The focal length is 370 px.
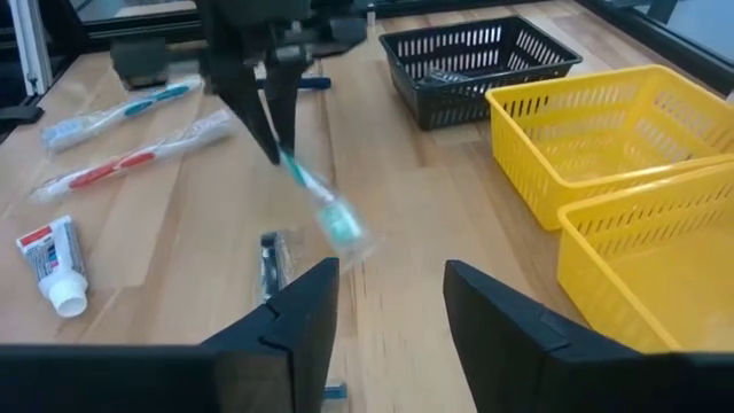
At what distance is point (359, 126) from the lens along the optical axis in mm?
359

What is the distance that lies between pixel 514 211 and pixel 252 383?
26.1 cm

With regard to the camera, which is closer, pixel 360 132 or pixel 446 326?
pixel 446 326

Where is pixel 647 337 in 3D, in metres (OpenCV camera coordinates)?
(0.120, 0.055, 0.156)

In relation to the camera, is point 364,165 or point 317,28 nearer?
point 317,28

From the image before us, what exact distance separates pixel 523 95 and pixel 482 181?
7.4 centimetres

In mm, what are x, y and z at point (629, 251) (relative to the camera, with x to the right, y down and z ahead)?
(170, 28, 236)

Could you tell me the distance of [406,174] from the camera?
0.309m

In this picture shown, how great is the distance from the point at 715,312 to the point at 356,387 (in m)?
0.208

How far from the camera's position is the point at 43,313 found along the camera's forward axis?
0.237 metres

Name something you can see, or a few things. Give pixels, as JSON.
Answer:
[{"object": "green toothbrush", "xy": [338, 219]}]

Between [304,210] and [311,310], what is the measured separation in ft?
0.715

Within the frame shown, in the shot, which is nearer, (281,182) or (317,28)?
(317,28)

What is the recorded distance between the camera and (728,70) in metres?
0.359

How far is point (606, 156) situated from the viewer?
1.011ft

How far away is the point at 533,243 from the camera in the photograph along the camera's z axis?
0.836 feet

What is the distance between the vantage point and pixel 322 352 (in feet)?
0.283

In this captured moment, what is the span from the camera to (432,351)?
208 mm
